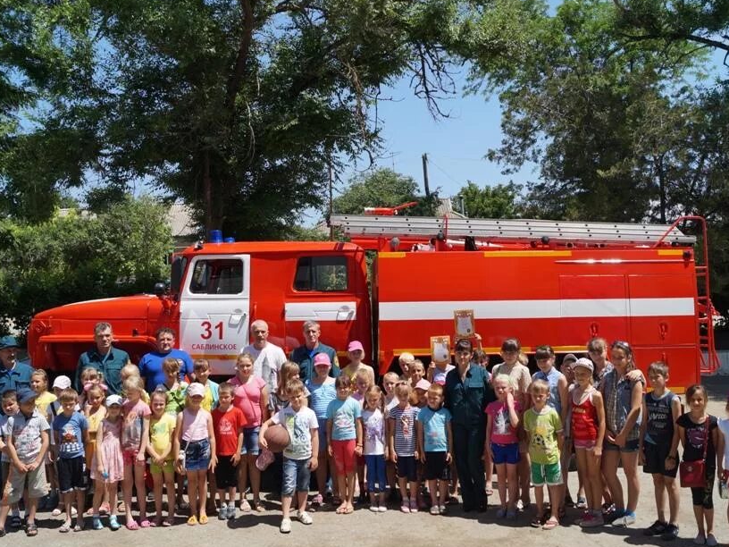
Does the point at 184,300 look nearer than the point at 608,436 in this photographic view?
No

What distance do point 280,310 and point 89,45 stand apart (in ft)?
29.1

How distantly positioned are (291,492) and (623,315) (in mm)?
5011

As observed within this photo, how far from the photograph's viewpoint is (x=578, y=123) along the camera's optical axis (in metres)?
18.3

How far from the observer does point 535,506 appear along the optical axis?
7570 millimetres

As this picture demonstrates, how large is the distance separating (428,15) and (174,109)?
558cm

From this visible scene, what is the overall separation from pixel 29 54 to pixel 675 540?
1562cm

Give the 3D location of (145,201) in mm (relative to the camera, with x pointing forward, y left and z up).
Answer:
(33644, 9898, 3249)

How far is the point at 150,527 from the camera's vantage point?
285 inches

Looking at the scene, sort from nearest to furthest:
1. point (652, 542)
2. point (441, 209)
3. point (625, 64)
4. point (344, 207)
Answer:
point (652, 542), point (625, 64), point (441, 209), point (344, 207)

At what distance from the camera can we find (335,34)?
1550cm

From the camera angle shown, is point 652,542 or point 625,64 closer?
point 652,542

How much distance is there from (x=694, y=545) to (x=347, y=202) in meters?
44.2

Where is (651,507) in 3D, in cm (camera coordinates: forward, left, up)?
(764, -293, -238)

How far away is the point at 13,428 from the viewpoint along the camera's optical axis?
23.7ft

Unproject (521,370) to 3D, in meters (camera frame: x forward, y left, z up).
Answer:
(7.65, -1.60, -0.99)

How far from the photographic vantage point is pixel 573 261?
9.72m

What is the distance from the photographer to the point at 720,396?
13.9 meters

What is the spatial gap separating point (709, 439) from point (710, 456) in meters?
0.16

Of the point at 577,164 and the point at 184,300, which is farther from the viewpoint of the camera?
the point at 577,164

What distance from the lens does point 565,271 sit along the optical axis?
9688mm

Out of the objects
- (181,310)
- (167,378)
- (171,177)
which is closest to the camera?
(167,378)

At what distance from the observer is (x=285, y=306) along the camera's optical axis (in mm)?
9851
